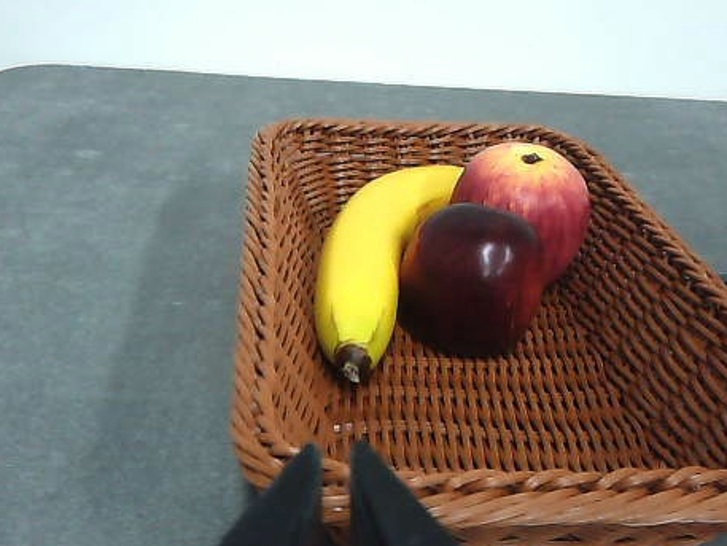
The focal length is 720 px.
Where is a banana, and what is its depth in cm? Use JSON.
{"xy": [368, 234], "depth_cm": 34.2}
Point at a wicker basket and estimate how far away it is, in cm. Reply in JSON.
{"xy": [651, 424], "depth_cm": 29.2}
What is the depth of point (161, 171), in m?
0.521
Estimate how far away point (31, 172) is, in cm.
50.6
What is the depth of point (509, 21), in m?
0.704
